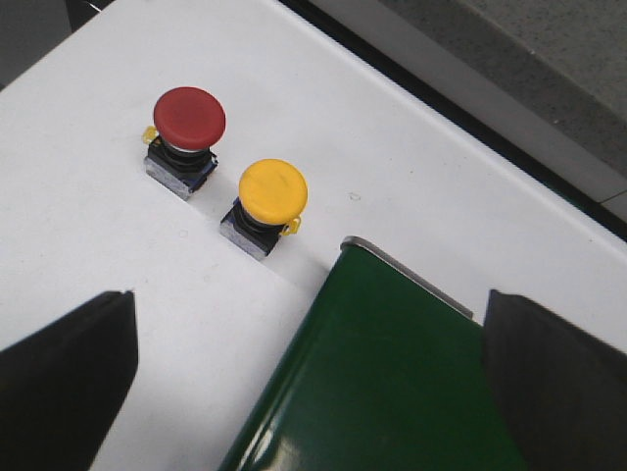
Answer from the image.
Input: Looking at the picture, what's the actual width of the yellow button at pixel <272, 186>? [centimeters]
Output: 3.7
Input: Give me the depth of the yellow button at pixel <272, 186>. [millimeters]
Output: 261
